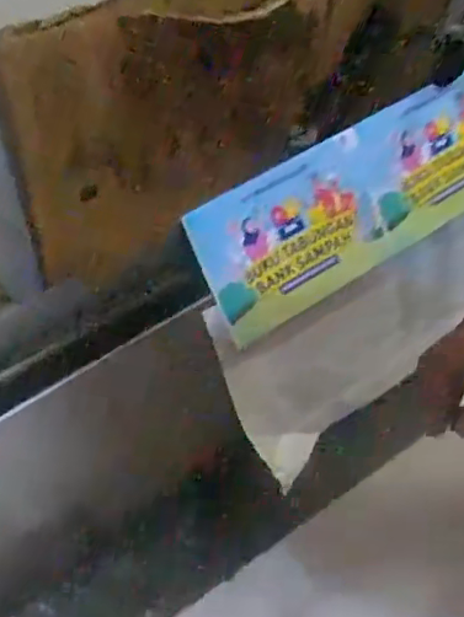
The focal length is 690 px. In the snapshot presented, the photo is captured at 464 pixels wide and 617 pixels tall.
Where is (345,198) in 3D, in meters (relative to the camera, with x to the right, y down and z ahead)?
(0.087, -0.085, 0.540)

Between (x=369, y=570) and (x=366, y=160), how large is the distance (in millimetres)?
319

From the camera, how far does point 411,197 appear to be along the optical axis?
0.571 m

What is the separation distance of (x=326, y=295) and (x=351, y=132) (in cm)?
12.5

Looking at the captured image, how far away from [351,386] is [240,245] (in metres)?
0.212

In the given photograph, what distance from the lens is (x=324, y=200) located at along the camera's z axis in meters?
0.531

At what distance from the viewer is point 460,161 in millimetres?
585

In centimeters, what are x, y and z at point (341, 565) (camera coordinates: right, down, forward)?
(8.5, 20.1, 53.2)

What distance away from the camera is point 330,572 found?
52.6 cm

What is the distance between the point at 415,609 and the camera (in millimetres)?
508

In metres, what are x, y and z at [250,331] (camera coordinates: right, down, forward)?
(0.014, 0.017, 0.520)

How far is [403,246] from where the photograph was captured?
1.886 feet

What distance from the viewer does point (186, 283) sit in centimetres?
50.2

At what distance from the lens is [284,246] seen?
52.4 centimetres

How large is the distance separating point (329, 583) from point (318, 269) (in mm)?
241

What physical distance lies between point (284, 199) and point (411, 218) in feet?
0.405

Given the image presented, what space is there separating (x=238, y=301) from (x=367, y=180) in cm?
14.2

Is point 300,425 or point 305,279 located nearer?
point 305,279

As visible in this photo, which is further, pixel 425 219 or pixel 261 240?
pixel 425 219

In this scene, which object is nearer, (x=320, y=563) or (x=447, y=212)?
(x=320, y=563)

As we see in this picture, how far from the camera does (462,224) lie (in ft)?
1.983
